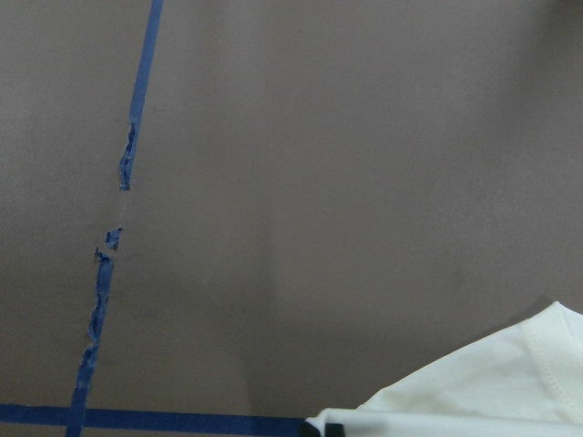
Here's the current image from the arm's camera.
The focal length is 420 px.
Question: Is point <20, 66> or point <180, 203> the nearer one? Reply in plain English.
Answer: Looking at point <20, 66> and point <180, 203>, the camera sits closer to point <180, 203>.

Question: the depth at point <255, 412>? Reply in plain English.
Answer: The picture puts point <255, 412> at a depth of 24.2 centimetres.

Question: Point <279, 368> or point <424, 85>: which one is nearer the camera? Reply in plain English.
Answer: For point <279, 368> versus point <424, 85>, closer to the camera is point <279, 368>.

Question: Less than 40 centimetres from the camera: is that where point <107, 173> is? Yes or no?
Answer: yes

